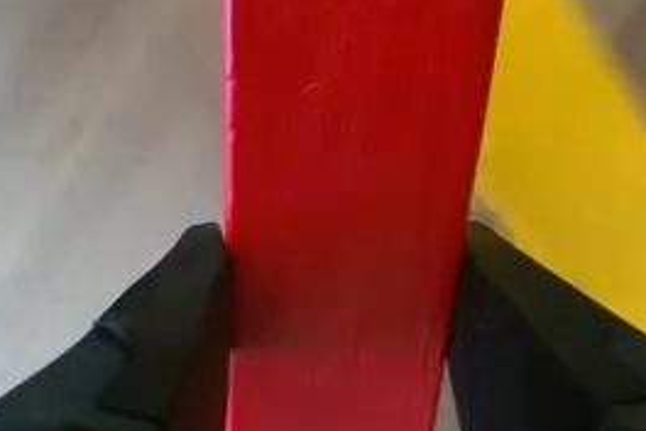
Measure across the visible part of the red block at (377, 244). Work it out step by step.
True span ≈ 2.8 cm
Edges: (226, 238), (464, 248)
Span in pixels = √((464 - 226)² + (248 - 238)²) = 238 px
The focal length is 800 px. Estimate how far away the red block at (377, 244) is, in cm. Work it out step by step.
Distance from the camera = focal length · true span / span in pixels = 800 · 2.8 / 238 = 9.4 cm
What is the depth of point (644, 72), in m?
0.149
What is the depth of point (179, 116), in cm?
15.1
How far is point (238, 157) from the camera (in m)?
0.089
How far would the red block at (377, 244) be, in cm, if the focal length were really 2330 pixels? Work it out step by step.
Distance from the camera = focal length · true span / span in pixels = 2330 · 2.8 / 238 = 27.4 cm
